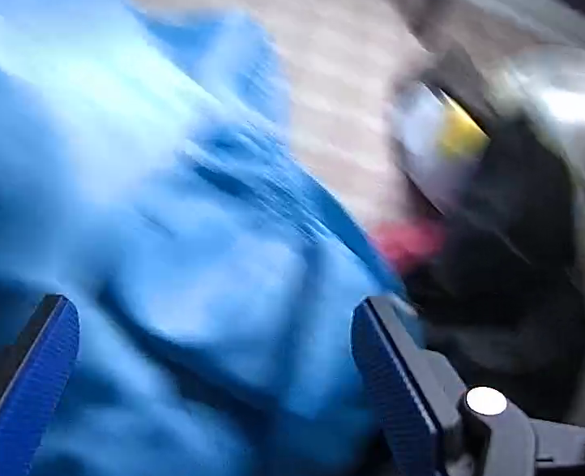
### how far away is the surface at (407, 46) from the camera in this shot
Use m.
about 0.405 m

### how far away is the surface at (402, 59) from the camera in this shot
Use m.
about 0.396 m

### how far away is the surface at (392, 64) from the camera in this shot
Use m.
about 0.390 m

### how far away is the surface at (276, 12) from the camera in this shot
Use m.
about 0.387 m

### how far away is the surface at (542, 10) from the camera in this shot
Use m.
about 0.498 m

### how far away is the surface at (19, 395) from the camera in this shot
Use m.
about 0.072 m

